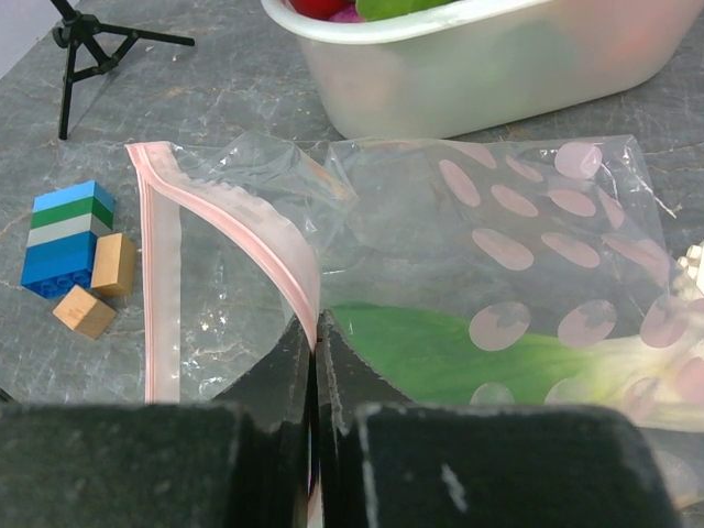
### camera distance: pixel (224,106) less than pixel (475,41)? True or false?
false

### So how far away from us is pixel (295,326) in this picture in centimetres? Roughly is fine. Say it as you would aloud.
twelve centimetres

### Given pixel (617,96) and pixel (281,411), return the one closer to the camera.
pixel (281,411)

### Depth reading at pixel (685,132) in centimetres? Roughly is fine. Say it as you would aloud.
thirty-nine centimetres

